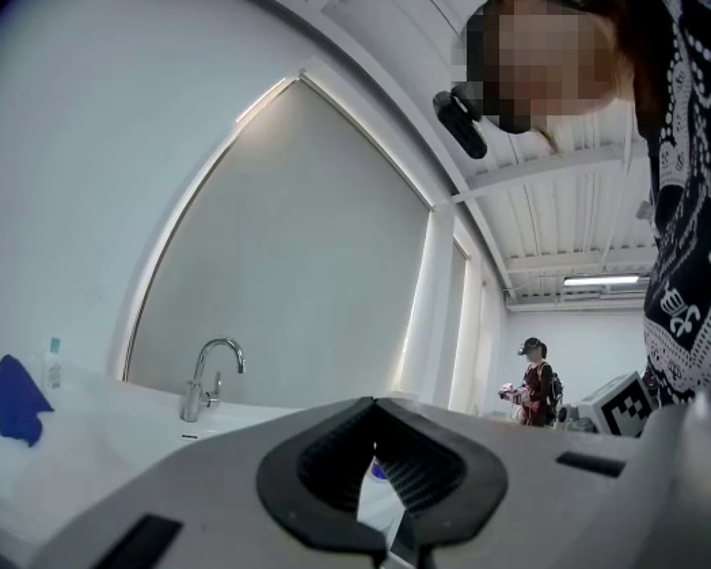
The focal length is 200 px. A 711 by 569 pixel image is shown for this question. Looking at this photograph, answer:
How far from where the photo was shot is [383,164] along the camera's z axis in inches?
57.69

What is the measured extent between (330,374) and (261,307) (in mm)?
499

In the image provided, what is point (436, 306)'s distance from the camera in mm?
1528

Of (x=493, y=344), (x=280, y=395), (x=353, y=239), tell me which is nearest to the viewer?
(x=280, y=395)

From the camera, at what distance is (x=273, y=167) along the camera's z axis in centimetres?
90.2

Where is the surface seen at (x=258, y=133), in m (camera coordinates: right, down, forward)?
(-0.481, -0.742, 0.852)

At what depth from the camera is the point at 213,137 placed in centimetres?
58.4

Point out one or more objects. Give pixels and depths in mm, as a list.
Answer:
- faucet [193, 401]: 430 mm

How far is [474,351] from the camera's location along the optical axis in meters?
2.109

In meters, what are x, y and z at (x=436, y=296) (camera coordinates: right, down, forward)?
(0.639, 0.092, 1.549)

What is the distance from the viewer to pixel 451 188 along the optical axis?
1848 millimetres

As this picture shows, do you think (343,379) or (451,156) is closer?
(343,379)

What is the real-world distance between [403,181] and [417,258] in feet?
2.224

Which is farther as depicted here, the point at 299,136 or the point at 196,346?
the point at 299,136

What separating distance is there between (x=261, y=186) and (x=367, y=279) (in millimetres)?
761

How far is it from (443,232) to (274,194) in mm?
1471

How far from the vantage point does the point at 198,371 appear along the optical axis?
1.510 feet

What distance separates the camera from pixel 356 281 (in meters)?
1.201
